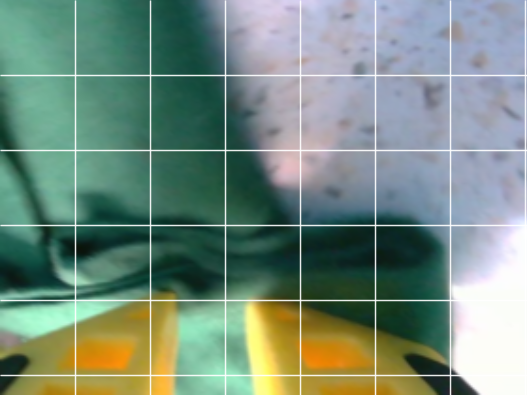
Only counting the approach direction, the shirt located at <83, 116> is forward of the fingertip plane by 0.8 cm.
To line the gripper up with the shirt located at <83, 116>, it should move 2.6 cm left and 4.5 cm up.
